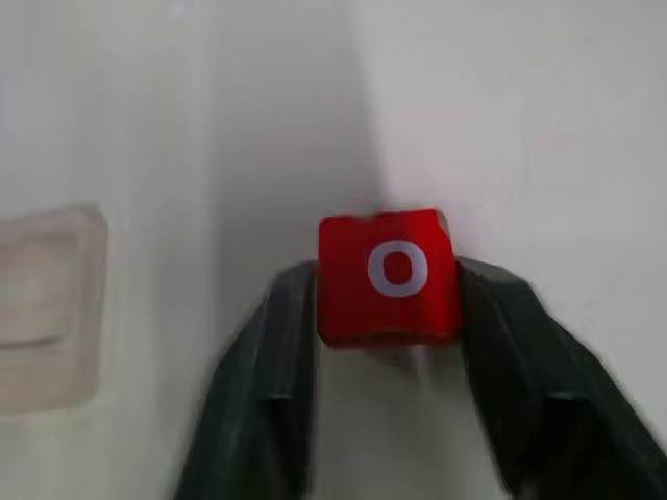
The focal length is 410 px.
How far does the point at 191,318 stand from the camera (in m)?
0.116

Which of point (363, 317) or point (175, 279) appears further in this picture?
point (175, 279)

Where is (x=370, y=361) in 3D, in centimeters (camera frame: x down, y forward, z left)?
(2.6, 9.6, -1.0)

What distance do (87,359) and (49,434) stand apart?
21mm

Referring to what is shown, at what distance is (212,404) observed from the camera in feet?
0.201

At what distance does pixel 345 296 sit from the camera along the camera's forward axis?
0.095 meters

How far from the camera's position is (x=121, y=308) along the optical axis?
0.394 ft

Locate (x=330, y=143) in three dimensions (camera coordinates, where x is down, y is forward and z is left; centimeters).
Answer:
(-3.2, 12.5, -0.1)

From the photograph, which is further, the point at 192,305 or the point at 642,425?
the point at 192,305

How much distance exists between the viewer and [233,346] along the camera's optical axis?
0.069 meters

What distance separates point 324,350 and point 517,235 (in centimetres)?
5.5

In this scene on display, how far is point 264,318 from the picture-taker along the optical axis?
7.5 cm

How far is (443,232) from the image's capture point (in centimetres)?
10.1

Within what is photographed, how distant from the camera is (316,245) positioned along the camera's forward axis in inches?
4.36

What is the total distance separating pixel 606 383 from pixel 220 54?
146 mm

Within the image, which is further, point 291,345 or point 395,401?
point 395,401

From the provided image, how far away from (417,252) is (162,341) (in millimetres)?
74

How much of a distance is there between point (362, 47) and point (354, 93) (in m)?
0.018

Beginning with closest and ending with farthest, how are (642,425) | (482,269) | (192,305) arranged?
(642,425) < (482,269) < (192,305)

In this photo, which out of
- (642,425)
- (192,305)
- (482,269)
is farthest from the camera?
(192,305)

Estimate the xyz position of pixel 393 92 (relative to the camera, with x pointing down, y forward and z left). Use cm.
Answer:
(-4.9, 12.7, -2.0)

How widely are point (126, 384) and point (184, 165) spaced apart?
0.069 m

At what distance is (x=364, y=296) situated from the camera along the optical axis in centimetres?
9.4
